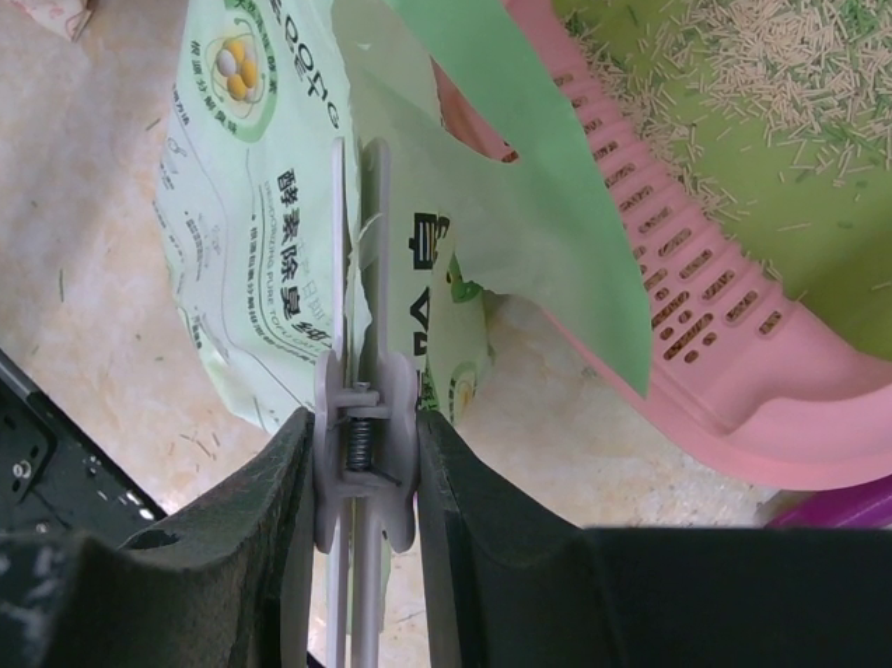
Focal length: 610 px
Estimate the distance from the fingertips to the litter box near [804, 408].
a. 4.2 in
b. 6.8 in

b

